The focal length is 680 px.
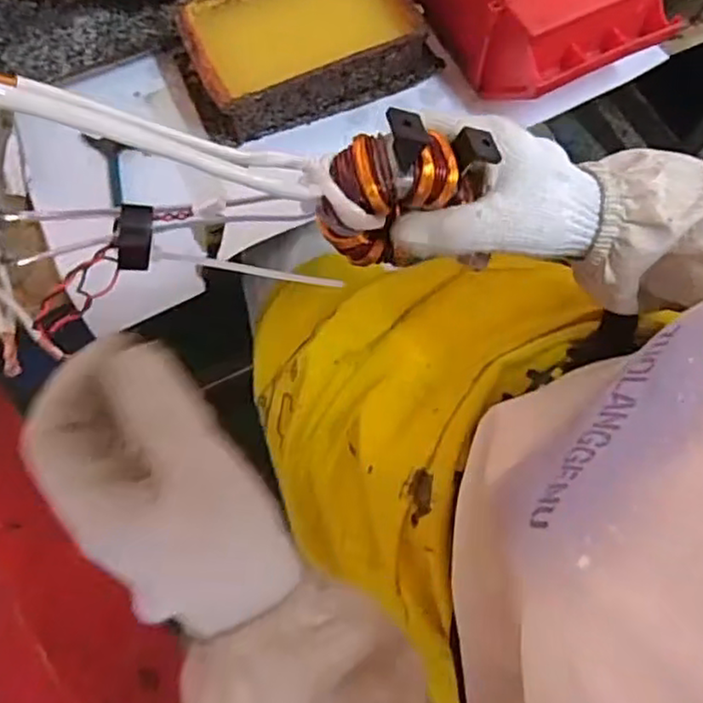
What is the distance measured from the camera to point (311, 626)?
11.60 inches

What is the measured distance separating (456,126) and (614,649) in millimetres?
238

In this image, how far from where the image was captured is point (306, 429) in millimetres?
541

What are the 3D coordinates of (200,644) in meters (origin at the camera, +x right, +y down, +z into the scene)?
(-0.059, 0.110, 0.299)

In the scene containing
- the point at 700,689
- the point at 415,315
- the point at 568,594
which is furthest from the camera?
the point at 415,315

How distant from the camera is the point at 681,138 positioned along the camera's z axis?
1332mm

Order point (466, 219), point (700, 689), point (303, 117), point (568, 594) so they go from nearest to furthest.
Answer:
point (700, 689) < point (568, 594) < point (466, 219) < point (303, 117)

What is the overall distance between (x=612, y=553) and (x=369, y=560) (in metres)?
0.301

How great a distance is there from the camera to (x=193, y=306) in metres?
0.617

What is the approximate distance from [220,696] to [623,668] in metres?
0.148

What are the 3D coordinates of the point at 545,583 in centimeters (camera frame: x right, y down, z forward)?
(7.1, 7.9, 26.6)

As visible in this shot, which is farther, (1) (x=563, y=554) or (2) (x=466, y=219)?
(2) (x=466, y=219)

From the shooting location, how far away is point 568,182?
0.351m

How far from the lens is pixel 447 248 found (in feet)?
1.124

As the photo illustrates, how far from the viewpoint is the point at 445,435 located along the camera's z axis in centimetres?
45.2

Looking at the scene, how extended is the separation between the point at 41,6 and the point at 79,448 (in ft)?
1.890

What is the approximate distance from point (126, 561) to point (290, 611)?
67mm

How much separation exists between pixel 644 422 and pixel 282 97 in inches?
16.21

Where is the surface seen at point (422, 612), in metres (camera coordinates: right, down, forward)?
(0.044, 0.148, 0.448)

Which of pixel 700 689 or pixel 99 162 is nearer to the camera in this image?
pixel 700 689

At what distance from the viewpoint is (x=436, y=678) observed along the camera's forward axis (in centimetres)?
48.3

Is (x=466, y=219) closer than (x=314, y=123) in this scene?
Yes

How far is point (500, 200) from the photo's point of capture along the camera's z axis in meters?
0.339
